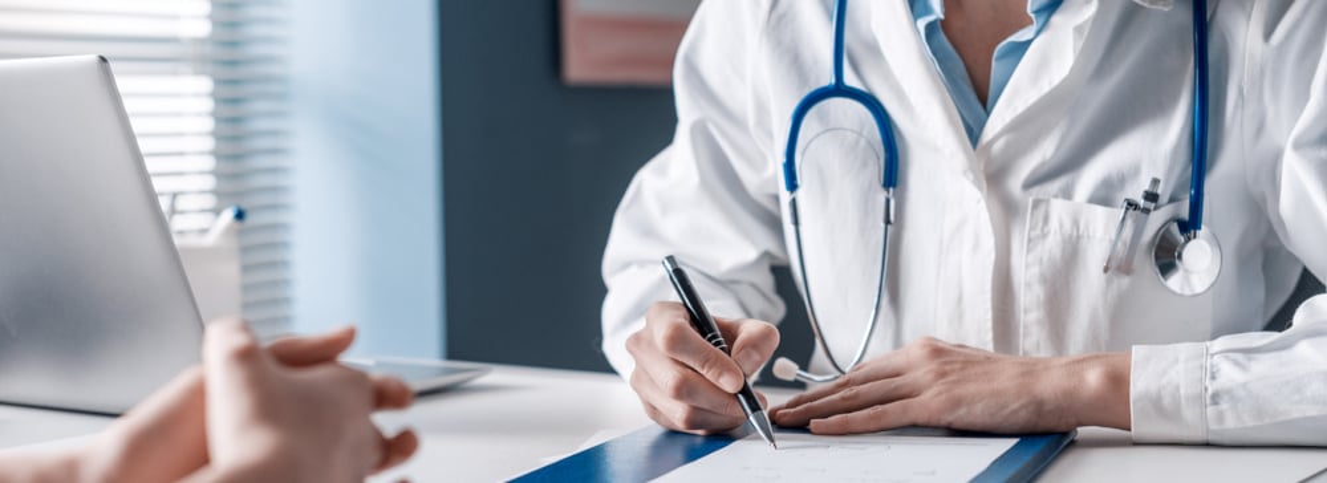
The camera's distance to the lab coat cuff at pixel (1169, 393) comes out to 1.34 meters.
Of the black pen at pixel (718, 343) and the spot at (715, 81), the lower depth value goes to the black pen at pixel (718, 343).
Between the spot at (128, 361) and the spot at (822, 271), the greater distance from the camera belongs to the spot at (822, 271).
